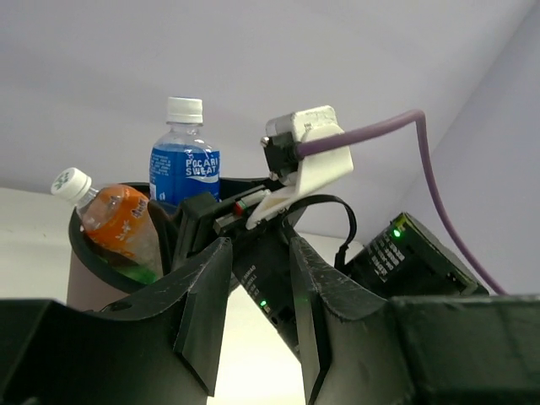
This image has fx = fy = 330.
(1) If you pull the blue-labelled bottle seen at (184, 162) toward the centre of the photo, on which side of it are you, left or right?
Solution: Right.
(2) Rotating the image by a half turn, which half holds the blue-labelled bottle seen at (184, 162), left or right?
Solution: Right.
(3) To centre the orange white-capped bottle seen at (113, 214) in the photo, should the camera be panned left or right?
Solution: Left.
